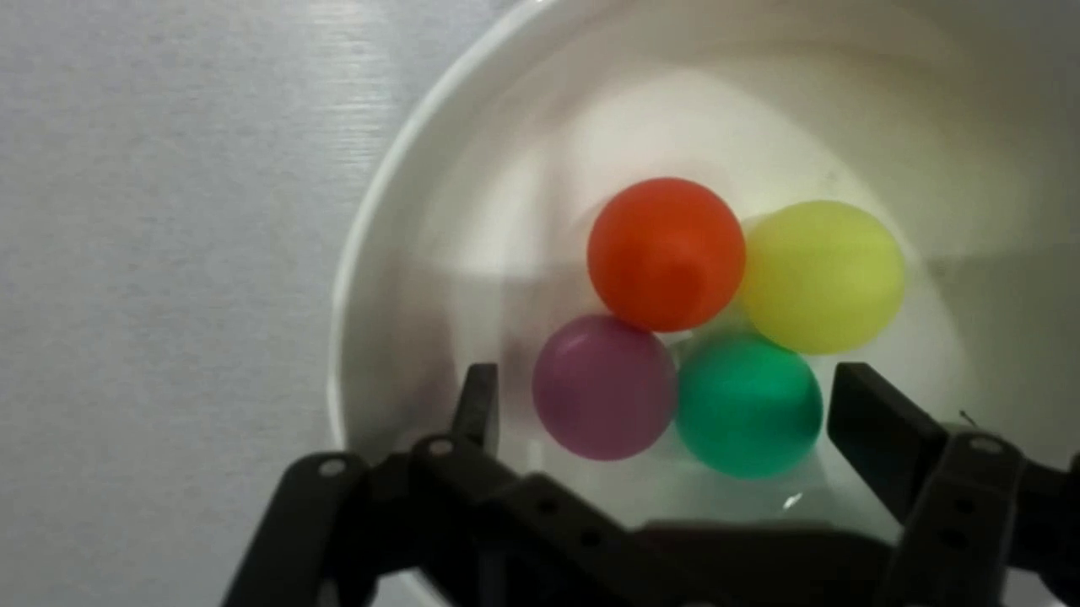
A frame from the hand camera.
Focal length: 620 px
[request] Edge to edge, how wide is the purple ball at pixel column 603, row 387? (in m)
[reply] 0.04 m
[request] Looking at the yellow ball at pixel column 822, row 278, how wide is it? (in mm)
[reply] 37 mm
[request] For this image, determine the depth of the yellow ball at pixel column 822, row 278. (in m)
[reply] 0.15 m
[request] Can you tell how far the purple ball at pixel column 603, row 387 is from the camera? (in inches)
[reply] 6 in
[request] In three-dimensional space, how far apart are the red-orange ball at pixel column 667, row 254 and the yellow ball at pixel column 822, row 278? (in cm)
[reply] 4 cm
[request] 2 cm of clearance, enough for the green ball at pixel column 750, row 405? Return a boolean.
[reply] false
